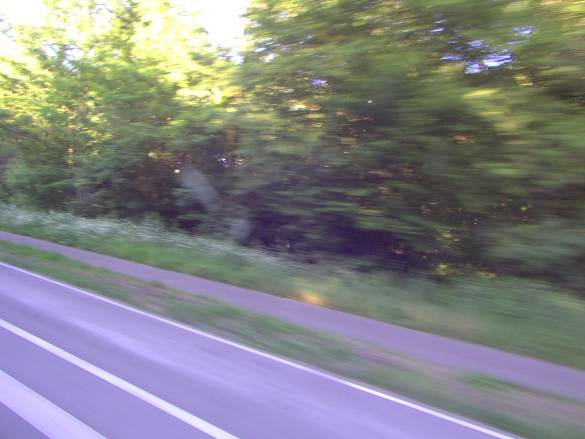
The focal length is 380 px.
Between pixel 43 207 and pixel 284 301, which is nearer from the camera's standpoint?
pixel 284 301

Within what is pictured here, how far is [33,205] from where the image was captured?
60.3ft

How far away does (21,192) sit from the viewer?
722 inches

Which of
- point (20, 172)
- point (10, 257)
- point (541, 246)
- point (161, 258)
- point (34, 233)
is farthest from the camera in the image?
point (20, 172)

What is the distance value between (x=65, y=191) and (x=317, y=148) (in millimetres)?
16898

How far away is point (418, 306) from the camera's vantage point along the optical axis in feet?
27.8

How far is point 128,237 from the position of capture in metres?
13.3

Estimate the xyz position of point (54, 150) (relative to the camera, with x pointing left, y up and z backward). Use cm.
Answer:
(1306, 363, -2061)

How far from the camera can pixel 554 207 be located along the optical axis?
12.2 m

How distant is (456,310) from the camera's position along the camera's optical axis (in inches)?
326

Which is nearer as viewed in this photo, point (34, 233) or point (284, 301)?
point (284, 301)

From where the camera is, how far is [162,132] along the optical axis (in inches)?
601

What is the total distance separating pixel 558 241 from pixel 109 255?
1281 cm

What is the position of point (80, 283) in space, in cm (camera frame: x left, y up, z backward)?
(421, -122, -741)

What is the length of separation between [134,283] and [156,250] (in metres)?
3.40

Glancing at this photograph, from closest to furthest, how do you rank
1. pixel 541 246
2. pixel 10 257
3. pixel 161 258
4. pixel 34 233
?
pixel 541 246 < pixel 10 257 < pixel 161 258 < pixel 34 233

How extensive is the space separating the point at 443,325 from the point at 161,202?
51.9ft

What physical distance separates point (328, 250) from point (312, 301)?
3190 millimetres

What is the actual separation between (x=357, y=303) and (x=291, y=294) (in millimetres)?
1618

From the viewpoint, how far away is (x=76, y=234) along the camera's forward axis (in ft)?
46.9

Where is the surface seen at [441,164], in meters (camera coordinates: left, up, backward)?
(-3.06, 1.08, -7.90)

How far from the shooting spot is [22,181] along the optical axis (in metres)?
18.2

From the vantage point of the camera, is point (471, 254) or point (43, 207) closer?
point (471, 254)
